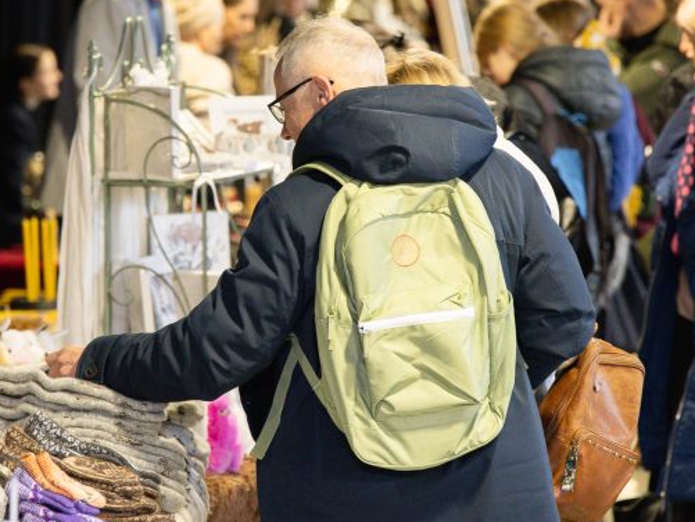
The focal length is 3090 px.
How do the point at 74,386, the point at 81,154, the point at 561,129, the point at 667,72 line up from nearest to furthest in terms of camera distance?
the point at 74,386
the point at 81,154
the point at 561,129
the point at 667,72

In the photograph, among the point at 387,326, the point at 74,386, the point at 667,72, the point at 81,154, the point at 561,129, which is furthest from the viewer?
the point at 667,72

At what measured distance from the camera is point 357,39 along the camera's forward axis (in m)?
4.57

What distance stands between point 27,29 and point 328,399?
10.9 metres

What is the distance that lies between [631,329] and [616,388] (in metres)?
3.57

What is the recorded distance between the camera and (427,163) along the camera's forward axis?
13.8 feet

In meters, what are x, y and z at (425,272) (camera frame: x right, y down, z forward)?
(0.10, 0.02, 4.17)

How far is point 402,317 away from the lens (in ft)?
13.5

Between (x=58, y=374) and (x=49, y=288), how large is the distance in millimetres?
3470

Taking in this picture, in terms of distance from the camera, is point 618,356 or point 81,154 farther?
point 81,154

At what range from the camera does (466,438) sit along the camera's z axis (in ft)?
13.7

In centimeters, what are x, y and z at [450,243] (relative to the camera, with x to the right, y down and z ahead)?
(14, -2, 420)

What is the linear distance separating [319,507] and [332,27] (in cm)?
78

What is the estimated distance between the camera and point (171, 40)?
22.3 feet

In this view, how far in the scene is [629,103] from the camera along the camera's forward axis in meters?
8.63

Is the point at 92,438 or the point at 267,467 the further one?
the point at 92,438

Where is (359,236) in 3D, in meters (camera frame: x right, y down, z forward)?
(0.02, -0.03, 4.11)

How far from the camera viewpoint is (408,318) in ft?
13.5

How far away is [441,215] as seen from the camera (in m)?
4.20

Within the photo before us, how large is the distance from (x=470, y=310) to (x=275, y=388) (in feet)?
1.07

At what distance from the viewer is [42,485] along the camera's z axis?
496 cm

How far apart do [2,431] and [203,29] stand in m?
4.31

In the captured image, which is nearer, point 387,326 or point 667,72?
point 387,326
